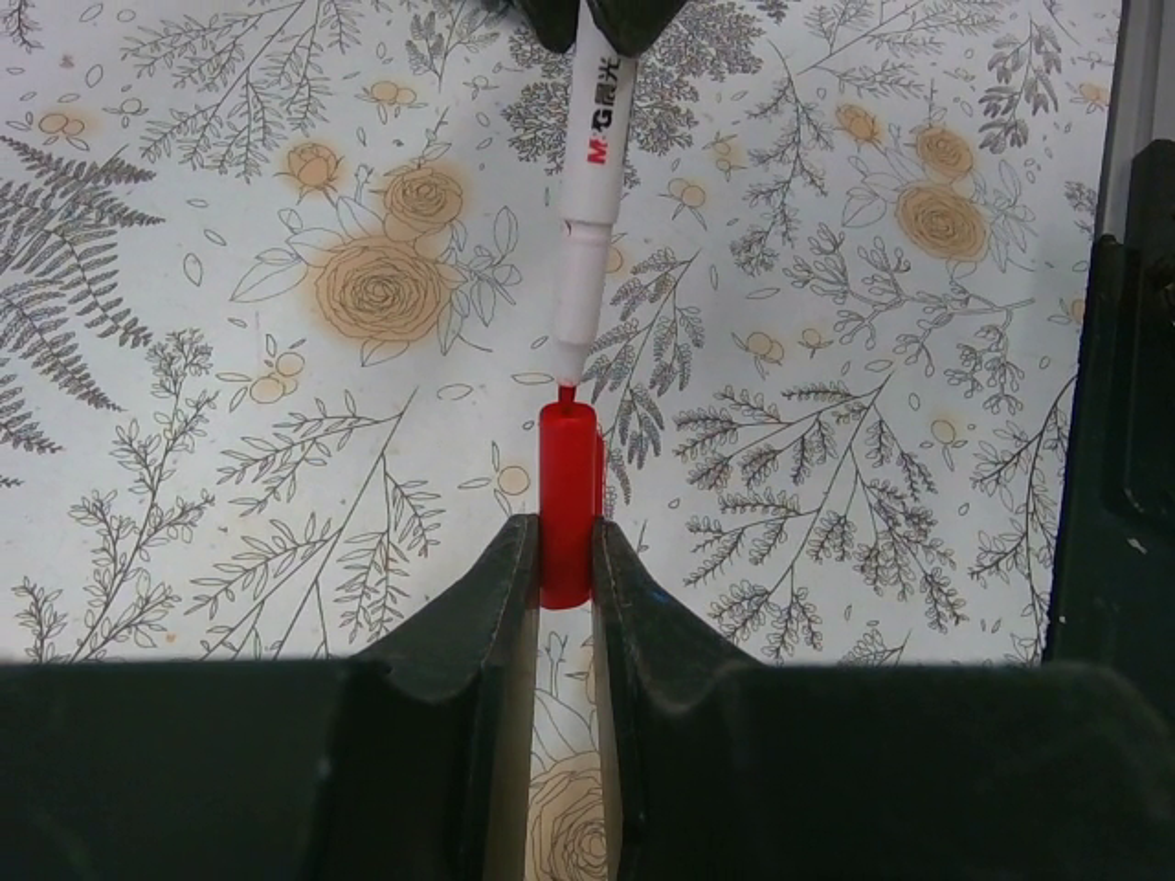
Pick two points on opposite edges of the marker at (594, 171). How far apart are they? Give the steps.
Real size: about 5.5 cm
Endpoints: (574, 385), (607, 40)
Size in pixels = sqrt((607 - 574)^2 + (385 - 40)^2) = 347 px
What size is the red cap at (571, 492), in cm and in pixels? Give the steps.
Real size: about 4.4 cm
Endpoints: (571, 390), (571, 606)
Size in pixels = 606 - 390 = 216 px
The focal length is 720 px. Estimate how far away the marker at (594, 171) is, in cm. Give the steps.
Distance = focal length * real size / size in pixels = 720 * 5.5 / 347 = 11.4 cm
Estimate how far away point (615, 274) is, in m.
0.248
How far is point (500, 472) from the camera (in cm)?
21.1
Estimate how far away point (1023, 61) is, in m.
0.340
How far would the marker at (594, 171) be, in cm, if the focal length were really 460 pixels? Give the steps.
Distance = focal length * real size / size in pixels = 460 * 5.5 / 347 = 7.3 cm
